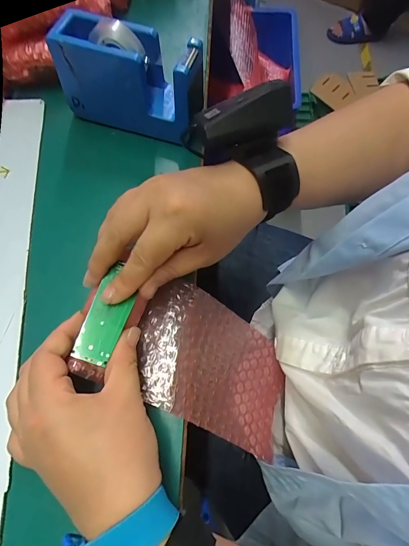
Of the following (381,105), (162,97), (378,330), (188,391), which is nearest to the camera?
(378,330)

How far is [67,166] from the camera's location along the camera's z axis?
0.35 metres

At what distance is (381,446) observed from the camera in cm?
17.6

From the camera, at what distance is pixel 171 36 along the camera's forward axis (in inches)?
15.86

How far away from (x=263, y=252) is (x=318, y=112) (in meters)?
1.03

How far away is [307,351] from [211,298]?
9.2 cm

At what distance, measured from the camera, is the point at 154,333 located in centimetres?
25.4

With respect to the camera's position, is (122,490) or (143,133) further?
(143,133)

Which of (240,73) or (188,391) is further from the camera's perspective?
(240,73)

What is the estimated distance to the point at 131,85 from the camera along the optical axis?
0.950ft

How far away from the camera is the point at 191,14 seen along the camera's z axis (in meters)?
0.42

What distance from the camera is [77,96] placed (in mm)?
317

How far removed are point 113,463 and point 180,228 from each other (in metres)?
0.14

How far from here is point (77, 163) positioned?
355 millimetres

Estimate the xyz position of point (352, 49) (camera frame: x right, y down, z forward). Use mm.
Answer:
(761, -1149, 1675)

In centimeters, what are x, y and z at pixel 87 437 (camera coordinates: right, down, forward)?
(-6.4, 9.0, 17.4)

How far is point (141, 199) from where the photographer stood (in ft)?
0.70

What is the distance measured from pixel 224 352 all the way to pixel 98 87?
270mm

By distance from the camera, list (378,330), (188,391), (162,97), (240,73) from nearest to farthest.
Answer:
(378,330)
(188,391)
(162,97)
(240,73)

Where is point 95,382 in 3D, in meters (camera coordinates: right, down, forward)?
(-0.075, 0.075, 0.219)

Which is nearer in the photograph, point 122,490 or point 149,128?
point 122,490

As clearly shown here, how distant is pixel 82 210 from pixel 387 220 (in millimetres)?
311

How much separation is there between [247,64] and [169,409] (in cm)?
110.7
